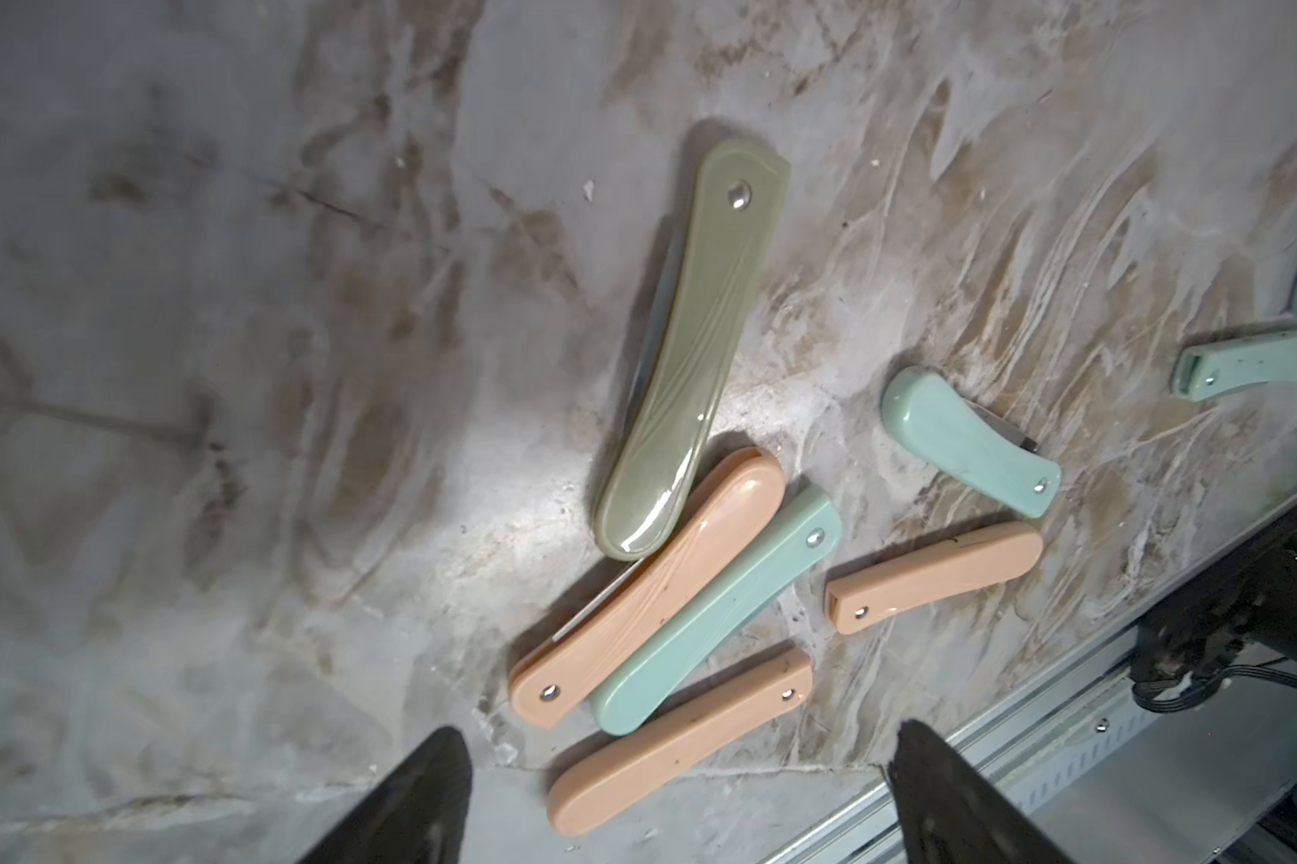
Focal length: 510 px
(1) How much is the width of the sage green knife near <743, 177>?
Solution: 1.8 centimeters
